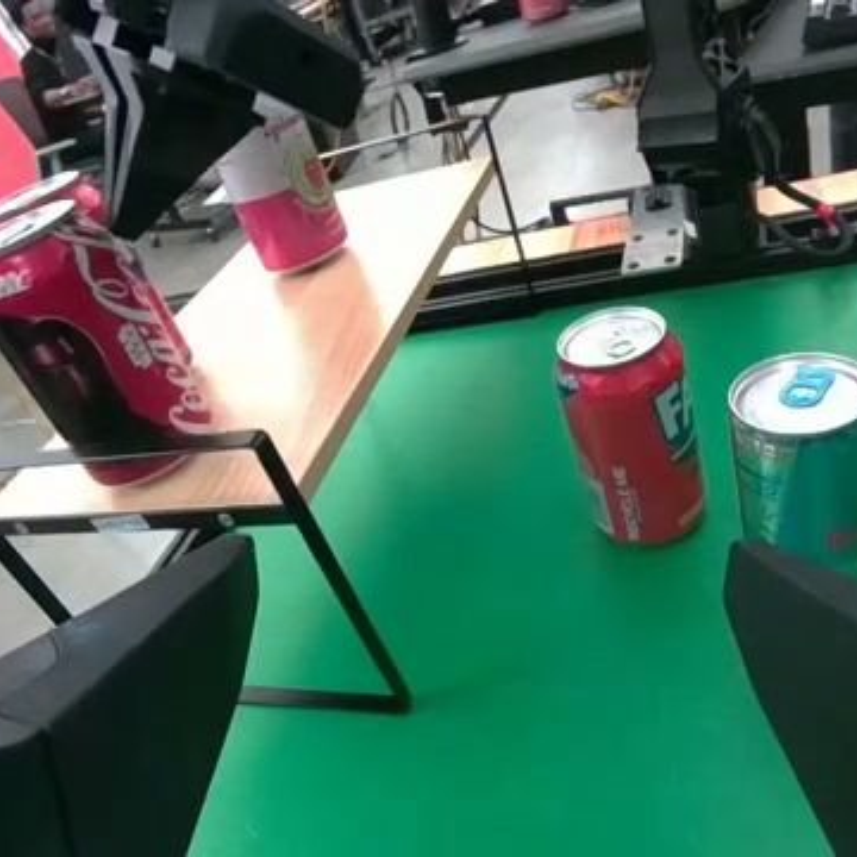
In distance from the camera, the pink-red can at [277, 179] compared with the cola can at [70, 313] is farther.
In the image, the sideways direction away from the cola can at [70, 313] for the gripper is right.
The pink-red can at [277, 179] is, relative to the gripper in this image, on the left.
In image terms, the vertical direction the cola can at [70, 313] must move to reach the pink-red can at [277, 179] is up.
